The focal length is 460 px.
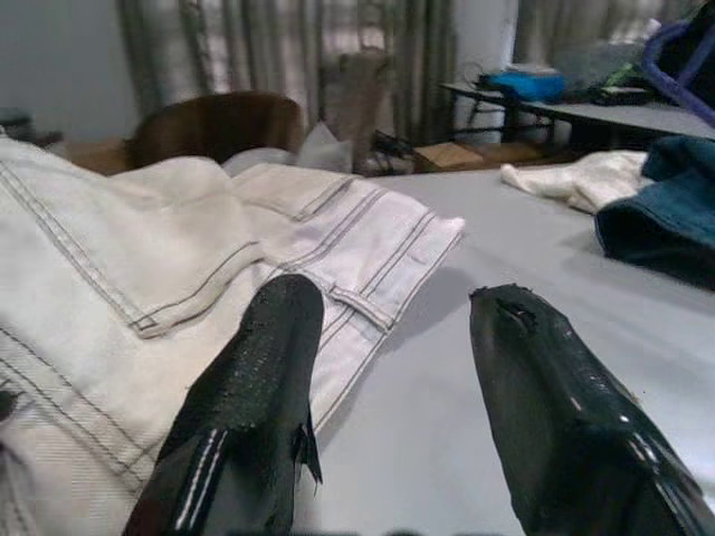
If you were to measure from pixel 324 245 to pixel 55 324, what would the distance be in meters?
0.231

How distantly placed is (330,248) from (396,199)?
8.0cm

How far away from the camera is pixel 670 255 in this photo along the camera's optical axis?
1.391ft

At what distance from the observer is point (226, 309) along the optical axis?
203mm

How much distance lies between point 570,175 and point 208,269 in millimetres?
577

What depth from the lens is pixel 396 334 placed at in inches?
13.18

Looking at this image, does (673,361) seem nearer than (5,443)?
No

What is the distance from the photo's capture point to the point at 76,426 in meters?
0.131

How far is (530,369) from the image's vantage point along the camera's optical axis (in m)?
0.072

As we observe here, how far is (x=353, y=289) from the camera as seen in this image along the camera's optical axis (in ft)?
1.087

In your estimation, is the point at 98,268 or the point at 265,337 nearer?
the point at 265,337

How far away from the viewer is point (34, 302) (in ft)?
0.494

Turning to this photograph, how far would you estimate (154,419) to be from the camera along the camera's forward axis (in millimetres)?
144

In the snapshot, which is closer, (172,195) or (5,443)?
(5,443)

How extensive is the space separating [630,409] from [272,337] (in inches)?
2.09

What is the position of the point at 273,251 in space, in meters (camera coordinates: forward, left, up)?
(0.350, 0.068, 0.013)

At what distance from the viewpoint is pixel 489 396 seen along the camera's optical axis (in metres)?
0.093

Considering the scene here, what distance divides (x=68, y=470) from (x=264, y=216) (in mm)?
279

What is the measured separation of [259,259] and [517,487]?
19.0 centimetres

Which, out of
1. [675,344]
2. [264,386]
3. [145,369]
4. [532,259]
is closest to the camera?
[264,386]

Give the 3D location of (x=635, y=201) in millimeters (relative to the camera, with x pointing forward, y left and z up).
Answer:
(401, -244, 60)

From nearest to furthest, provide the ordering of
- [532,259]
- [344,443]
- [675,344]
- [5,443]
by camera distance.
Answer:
1. [5,443]
2. [344,443]
3. [675,344]
4. [532,259]

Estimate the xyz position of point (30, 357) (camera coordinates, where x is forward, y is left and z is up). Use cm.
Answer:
(13.6, 10.0, -2.7)
